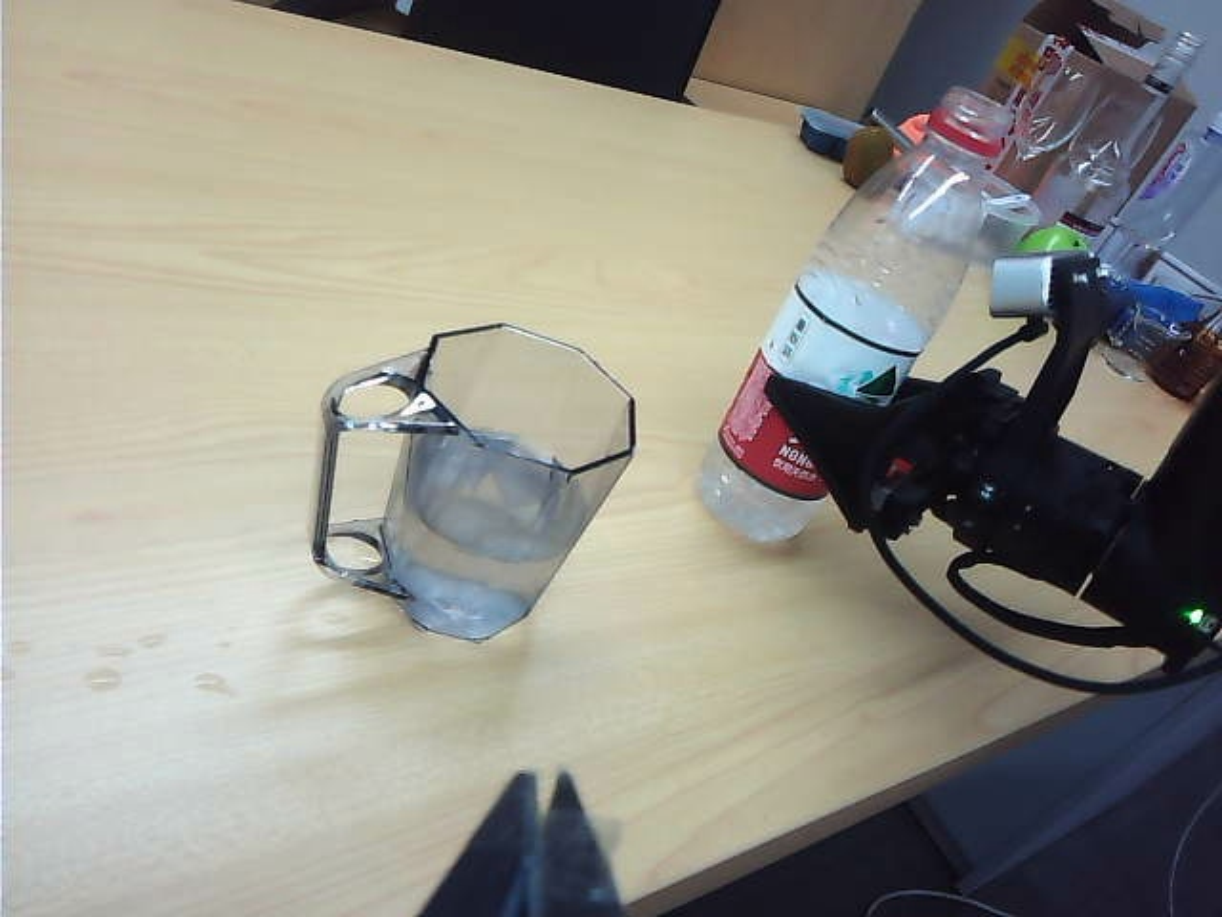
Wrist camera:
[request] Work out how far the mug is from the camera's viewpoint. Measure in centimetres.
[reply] 34.4cm
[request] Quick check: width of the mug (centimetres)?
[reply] 9.8cm
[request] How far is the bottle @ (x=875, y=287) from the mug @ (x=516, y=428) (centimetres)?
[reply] 17.0cm
